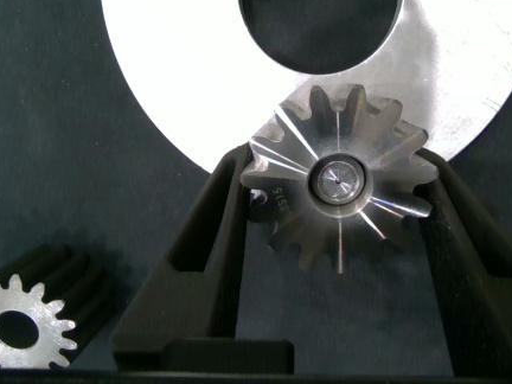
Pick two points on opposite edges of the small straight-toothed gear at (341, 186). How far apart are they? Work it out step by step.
Real span ≈ 4.4 cm
Opposite edges: (313, 88), (360, 252)
Span in the image = √((360 - 313)² + (252 - 88)²) = 171 px
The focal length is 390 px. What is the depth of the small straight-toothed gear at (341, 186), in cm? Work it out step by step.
Depth = focal length × real span / span in the image = 390 × 4.4 / 171 = 10.0 cm
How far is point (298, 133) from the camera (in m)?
0.099
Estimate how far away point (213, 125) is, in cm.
13.1
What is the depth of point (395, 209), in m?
0.100
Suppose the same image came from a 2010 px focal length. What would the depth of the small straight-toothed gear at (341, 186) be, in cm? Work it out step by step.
Depth = focal length × real span / span in the image = 2010 × 4.4 / 171 = 51.7 cm
